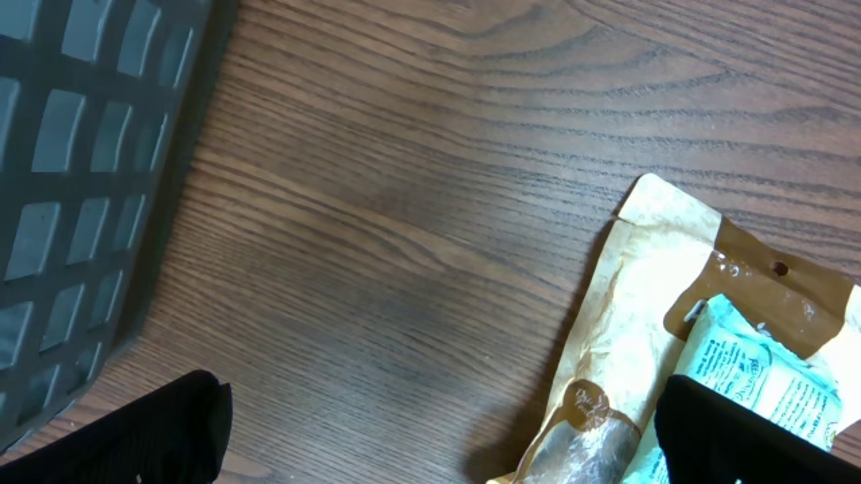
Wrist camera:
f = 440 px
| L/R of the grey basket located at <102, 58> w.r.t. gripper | Left |
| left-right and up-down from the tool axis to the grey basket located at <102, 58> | Left by 10.8 cm, up by 6.4 cm |
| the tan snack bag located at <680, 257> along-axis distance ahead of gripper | 11.0 cm |
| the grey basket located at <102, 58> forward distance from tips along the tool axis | 8.4 cm |
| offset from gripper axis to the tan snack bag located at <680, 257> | Right by 11.6 cm, down by 2.3 cm |
